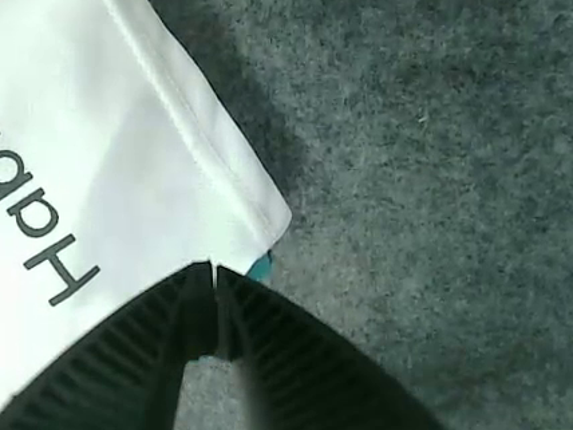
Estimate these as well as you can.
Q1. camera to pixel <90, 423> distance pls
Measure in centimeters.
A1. 8.3

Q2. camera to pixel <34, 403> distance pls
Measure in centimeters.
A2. 8.6

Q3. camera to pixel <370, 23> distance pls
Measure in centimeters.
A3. 22.2

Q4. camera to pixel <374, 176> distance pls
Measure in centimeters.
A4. 23.7

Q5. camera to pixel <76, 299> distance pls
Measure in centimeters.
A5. 18.7

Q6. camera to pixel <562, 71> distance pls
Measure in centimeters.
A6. 22.9

